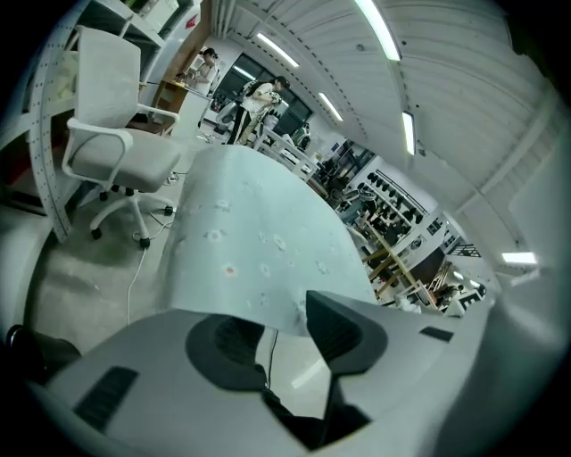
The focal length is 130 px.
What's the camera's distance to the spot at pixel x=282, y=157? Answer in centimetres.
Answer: 168.9 cm
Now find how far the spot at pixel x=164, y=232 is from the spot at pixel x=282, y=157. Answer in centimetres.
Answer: 158.5 cm
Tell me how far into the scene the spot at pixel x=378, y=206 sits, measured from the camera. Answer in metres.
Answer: 3.317 m
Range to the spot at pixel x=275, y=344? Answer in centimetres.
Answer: 57.8 cm
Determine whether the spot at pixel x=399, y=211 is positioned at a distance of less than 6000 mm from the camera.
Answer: yes
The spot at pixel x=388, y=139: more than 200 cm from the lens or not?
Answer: yes
